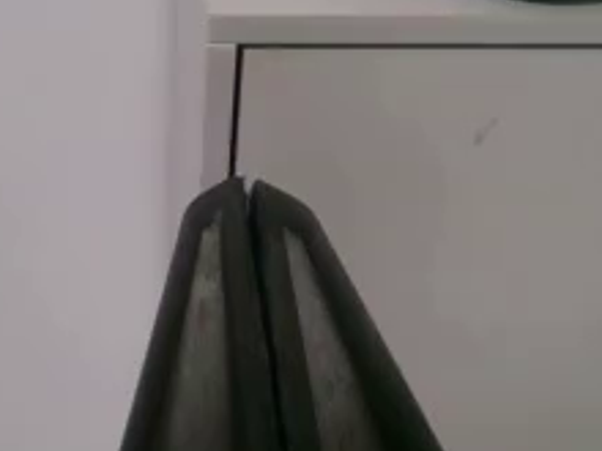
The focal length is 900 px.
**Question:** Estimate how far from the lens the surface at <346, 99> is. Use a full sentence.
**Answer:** Seen from the camera, the surface at <346, 99> lies at a depth of 264 millimetres.

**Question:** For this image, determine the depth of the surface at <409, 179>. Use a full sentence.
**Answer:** The photo places the surface at <409, 179> at a depth of 286 millimetres.

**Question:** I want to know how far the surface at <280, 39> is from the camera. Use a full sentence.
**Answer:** The distance from the camera to the surface at <280, 39> comes out to 248 millimetres.

